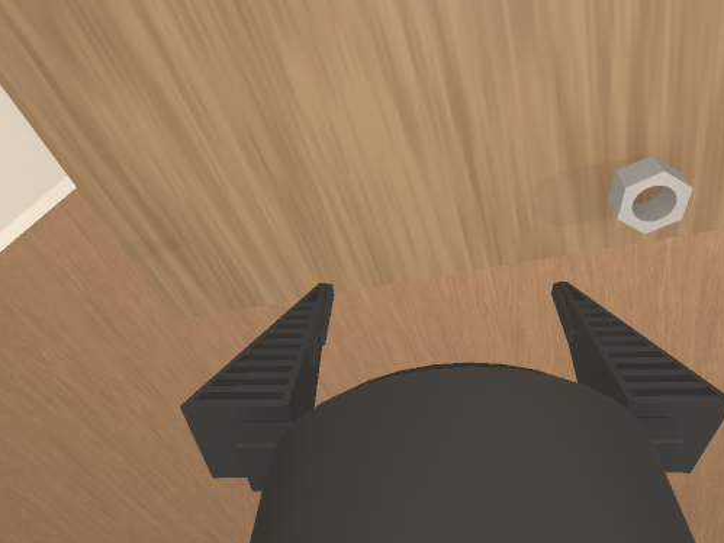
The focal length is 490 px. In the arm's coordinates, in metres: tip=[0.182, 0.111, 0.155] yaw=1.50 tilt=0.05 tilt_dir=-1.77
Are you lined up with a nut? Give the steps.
Nut: pixel (655, 208)
Going straight down, the gripper lands at: (441, 183)
Error right in the image: about 0.090 m
Error up in the image: about -0.007 m
Image right, in the arm's axes = (cos(yaw), sin(yaw)) = (cos(1.50), sin(1.50)) = (0.071, 0.997)
Image up, in the arm's axes = (-sin(yaw), cos(yaw)) = (-0.997, 0.071)
Move = error right * image right + error up * image up = 0.090 * (0.071, 0.997) + (-0.007) * (-0.997, 0.071) = (0.013, 0.089) m
Goal = tip + move = (0.182, 0.111) + (0.013, 0.089) = (0.195, 0.200) m
Distance to move = sqrt(0.013^2 + 0.089^2) = 0.090 m
Lined up (within 0.02 m)? 0.090 >= 0.02, so no
